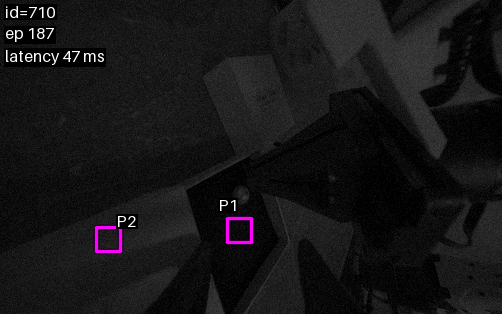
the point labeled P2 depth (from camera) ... 6.8cm
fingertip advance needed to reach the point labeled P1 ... 3.5cm
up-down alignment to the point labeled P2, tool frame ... up 2.9cm
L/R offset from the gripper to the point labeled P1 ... left 1.1cm
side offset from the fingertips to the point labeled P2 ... left 5.6cm
